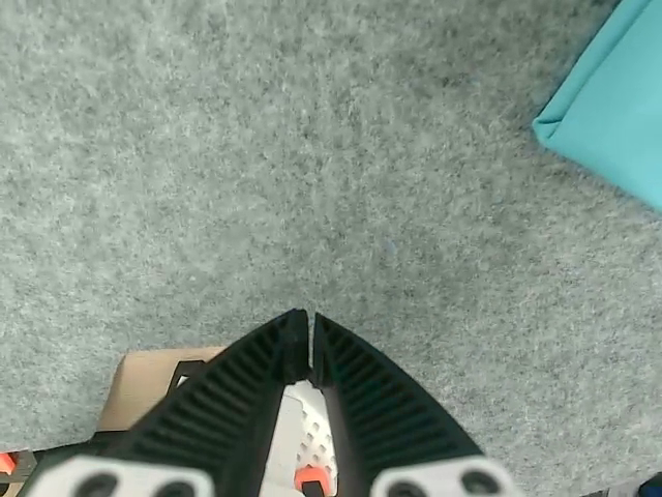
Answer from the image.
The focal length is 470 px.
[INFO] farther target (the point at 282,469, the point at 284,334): The point at 282,469
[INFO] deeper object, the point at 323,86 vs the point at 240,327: The point at 240,327
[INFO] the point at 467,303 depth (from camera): 8 inches
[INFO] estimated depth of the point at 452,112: 7 inches
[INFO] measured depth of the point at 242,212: 8 inches
